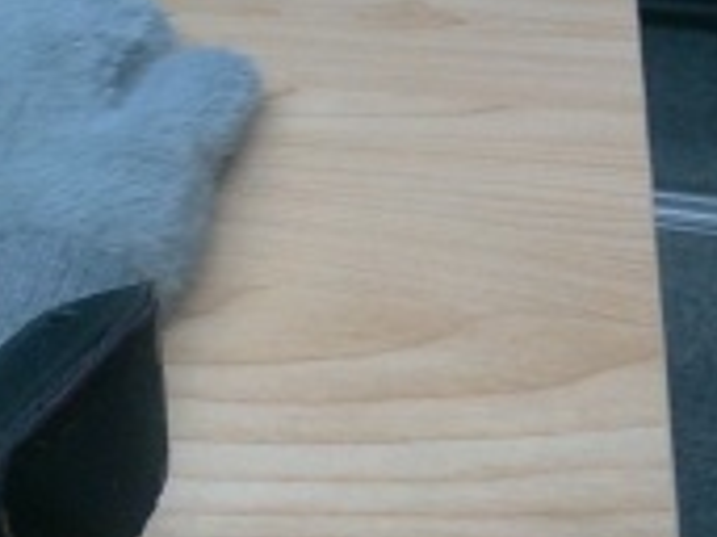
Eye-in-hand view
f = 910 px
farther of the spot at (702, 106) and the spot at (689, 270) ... spot at (702, 106)
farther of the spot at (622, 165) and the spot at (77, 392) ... spot at (622, 165)
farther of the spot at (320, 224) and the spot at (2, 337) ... spot at (320, 224)
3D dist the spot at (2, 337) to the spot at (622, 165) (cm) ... 16.6
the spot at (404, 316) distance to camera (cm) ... 20.0
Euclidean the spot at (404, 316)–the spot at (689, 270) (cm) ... 109.7
